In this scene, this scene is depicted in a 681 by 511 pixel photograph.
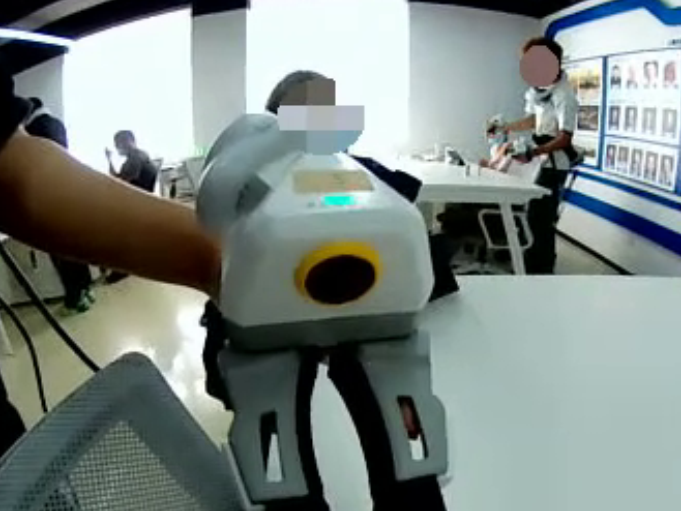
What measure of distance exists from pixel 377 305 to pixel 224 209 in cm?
6.4

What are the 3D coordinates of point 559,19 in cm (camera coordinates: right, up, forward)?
(215.4, 262.8, 371.9)

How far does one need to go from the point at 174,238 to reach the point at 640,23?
3.72m

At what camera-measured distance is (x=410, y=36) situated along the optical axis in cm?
417.9

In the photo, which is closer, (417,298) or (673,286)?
(417,298)

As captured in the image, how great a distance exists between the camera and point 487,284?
0.78 meters

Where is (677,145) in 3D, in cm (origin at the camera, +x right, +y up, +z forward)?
(223.1, 89.4, 228.2)

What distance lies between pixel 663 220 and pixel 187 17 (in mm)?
4831

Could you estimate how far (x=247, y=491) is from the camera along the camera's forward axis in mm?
132

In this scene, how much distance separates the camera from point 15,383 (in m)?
1.93

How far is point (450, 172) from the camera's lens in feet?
8.98

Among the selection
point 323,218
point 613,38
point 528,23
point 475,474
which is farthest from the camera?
point 528,23

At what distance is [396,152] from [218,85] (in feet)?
6.62

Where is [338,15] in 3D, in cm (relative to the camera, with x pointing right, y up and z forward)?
(-8.5, 255.4, 412.1)

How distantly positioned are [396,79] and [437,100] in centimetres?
47.9

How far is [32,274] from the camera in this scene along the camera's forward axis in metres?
3.23

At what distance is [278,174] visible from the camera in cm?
14.5

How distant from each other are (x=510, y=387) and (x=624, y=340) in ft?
0.81

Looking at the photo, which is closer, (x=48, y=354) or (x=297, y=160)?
(x=297, y=160)

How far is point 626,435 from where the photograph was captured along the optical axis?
0.35 meters

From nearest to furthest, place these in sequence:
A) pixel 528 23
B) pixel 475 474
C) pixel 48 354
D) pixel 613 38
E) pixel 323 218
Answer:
pixel 323 218 < pixel 475 474 < pixel 48 354 < pixel 613 38 < pixel 528 23

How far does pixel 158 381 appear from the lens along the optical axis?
28.8cm

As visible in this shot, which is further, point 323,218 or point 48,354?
point 48,354
